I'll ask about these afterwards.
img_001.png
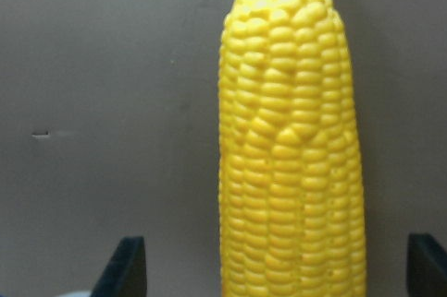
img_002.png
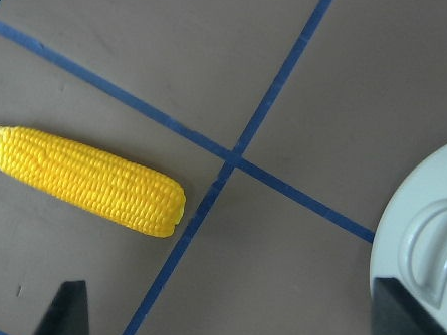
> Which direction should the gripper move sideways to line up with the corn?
left
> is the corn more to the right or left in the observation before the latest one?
right
